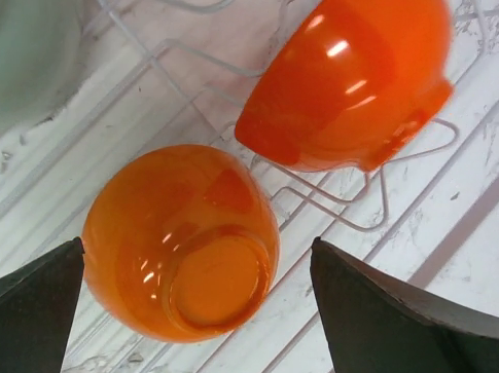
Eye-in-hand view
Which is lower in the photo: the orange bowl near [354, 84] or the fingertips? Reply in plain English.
In the photo, the fingertips appear lower than the orange bowl near [354, 84].
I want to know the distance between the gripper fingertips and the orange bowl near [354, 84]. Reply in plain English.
Distance from the fingertips to the orange bowl near [354, 84]: 3 inches.
